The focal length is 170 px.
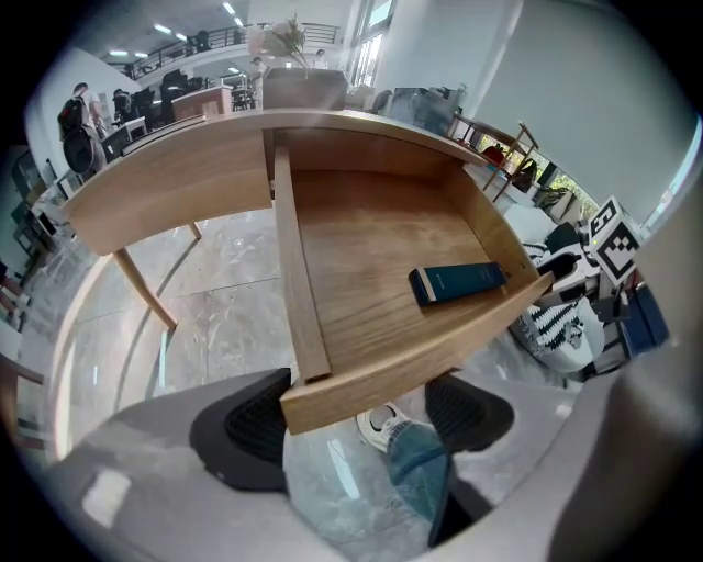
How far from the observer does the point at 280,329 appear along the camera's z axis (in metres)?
0.424

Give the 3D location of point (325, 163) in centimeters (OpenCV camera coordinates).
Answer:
(-4.6, -19.3, 22.3)

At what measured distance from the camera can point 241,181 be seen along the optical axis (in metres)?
0.173

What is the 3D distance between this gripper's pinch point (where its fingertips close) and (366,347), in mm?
38

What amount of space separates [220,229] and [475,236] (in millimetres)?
876

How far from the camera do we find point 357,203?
221 mm

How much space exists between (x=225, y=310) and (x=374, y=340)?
1.587 ft

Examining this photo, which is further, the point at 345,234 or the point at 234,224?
the point at 234,224

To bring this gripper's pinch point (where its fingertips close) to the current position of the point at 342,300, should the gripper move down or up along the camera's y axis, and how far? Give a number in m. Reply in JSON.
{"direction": "up", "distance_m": 0.039}

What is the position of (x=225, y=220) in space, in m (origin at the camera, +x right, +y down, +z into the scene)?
(-0.587, -0.298, 0.613)

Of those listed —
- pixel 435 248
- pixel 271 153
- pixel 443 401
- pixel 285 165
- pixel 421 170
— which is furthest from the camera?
pixel 421 170

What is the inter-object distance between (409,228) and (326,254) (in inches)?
5.06

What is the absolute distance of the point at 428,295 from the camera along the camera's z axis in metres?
0.165

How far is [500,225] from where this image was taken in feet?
0.722

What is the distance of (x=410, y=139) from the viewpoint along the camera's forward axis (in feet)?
0.542

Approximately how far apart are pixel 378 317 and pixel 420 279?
6.2cm

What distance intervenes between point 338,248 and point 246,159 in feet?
0.540

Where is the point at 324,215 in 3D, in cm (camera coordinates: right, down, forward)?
(-3.9, -8.9, 20.0)

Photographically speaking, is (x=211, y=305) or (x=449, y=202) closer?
(x=449, y=202)

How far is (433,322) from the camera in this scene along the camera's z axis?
0.172m

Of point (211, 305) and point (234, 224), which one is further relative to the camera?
point (234, 224)

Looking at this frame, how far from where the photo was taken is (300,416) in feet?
0.210

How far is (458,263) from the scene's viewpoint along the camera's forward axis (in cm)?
22.5

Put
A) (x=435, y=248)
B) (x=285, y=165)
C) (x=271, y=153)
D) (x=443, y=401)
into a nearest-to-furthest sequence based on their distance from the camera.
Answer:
(x=443, y=401)
(x=285, y=165)
(x=271, y=153)
(x=435, y=248)

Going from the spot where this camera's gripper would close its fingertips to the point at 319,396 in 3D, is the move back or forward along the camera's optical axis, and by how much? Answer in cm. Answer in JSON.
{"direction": "back", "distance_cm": 4.3}

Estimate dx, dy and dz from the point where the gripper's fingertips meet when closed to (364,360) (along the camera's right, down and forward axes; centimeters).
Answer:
(0.0, 1.5, 3.2)

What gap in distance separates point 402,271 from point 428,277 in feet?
0.104
